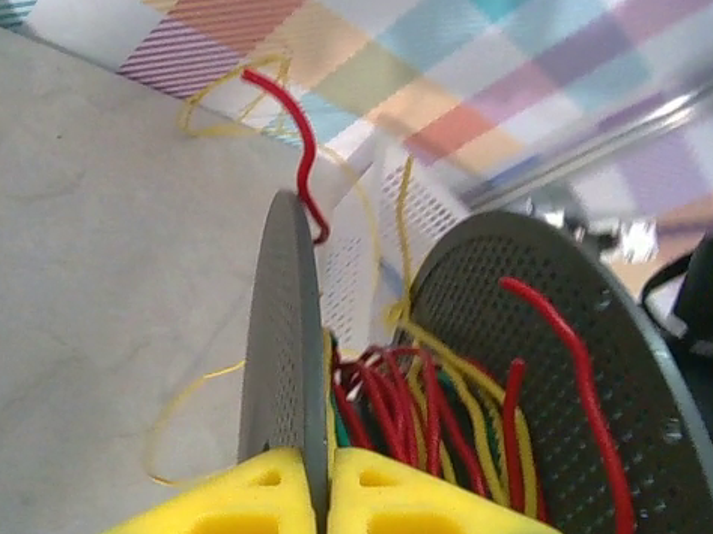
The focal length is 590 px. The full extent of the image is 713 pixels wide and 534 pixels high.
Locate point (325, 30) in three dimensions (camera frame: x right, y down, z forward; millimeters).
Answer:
(-29, -219, 540)

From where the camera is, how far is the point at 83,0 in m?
0.444

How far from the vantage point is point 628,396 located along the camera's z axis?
12.3cm

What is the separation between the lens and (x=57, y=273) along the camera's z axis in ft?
1.309

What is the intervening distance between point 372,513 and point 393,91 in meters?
0.619

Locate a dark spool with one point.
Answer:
(288,327)

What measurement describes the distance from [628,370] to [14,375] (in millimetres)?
353

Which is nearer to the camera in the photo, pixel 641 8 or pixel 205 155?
pixel 205 155

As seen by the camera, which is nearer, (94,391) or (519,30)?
(94,391)

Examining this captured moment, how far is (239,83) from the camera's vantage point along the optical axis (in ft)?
1.889

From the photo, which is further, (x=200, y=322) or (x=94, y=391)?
(x=200, y=322)

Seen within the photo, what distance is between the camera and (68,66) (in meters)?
0.473

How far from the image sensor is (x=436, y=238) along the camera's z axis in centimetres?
74.8

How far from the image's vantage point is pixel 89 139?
464 mm

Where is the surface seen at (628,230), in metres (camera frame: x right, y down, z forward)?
(0.134, -0.018, 0.300)

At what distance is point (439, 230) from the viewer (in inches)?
29.18

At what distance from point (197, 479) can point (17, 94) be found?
0.319m

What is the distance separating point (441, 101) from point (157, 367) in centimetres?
44.4
